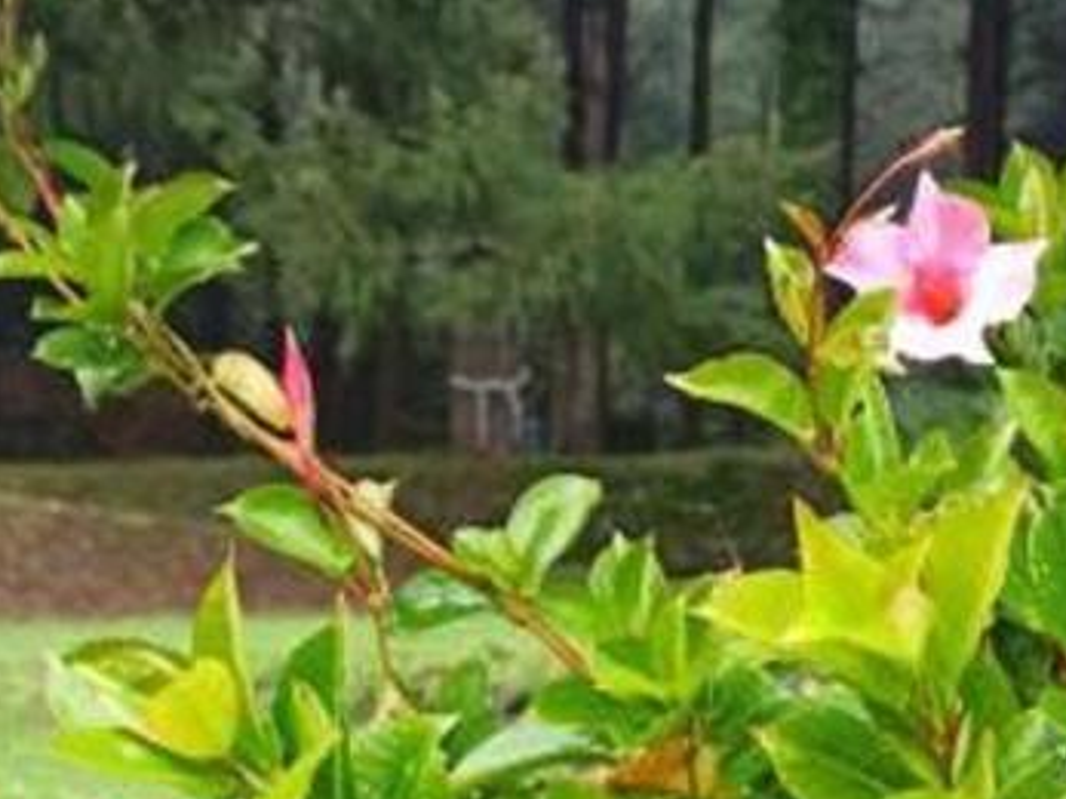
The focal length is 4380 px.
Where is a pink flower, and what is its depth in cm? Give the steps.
Position in the image: (938, 275)
Edge pixels: (849, 232), (1021, 308)
Apparent span = √((1021 − 849)² + (308 − 232)²) = 188 px
True span ≈ 6.1 cm
Depth = focal length × true span / apparent span = 4380 × 6.1 / 188 = 142.1 cm
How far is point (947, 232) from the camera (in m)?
1.426
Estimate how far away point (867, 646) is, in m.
1.257
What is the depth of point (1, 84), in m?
1.648
